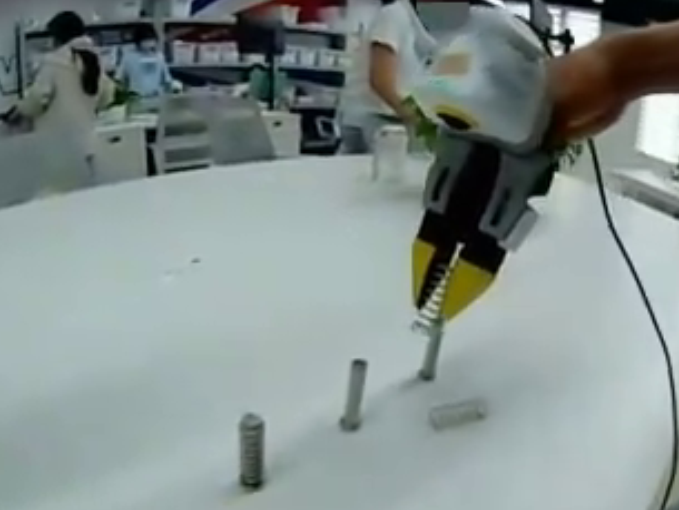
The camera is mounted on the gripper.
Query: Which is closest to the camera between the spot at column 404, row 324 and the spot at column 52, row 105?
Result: The spot at column 404, row 324.
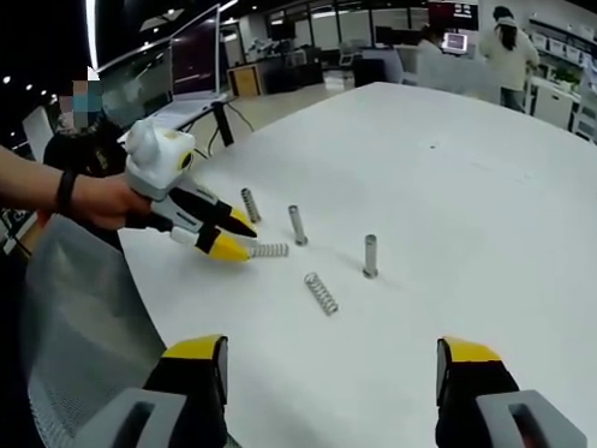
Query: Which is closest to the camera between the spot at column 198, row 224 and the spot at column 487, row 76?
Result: The spot at column 198, row 224.
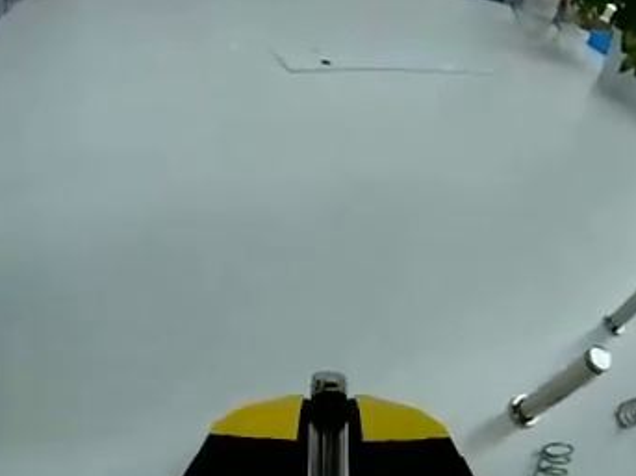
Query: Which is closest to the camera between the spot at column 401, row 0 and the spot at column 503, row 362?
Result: The spot at column 503, row 362.
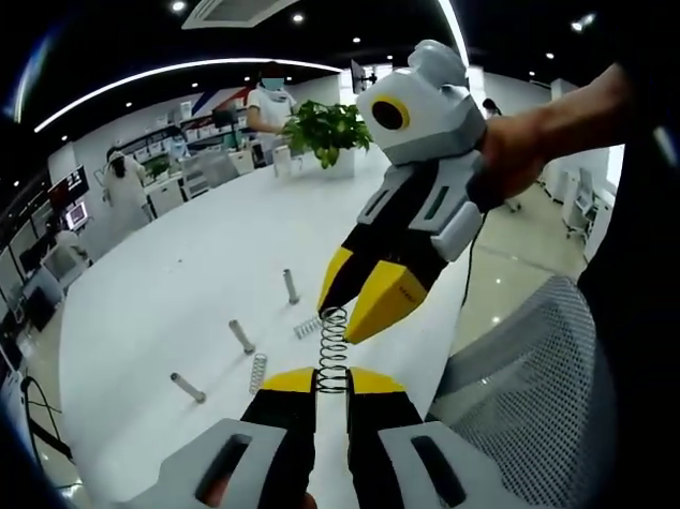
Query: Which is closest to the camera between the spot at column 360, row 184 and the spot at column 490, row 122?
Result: The spot at column 490, row 122.
